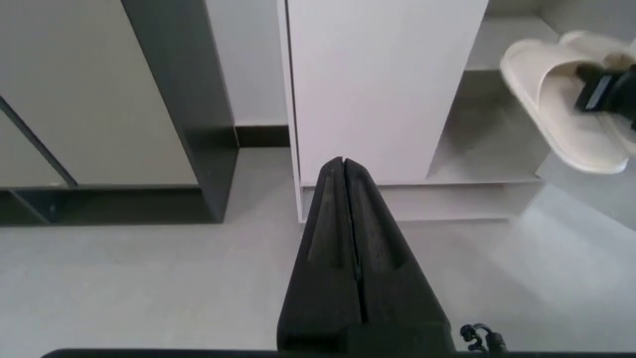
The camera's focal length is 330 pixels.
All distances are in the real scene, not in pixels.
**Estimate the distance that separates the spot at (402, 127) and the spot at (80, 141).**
47.3 centimeters

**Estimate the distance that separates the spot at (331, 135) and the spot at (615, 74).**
31.0 centimeters

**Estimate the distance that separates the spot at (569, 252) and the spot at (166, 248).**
77.4 centimeters

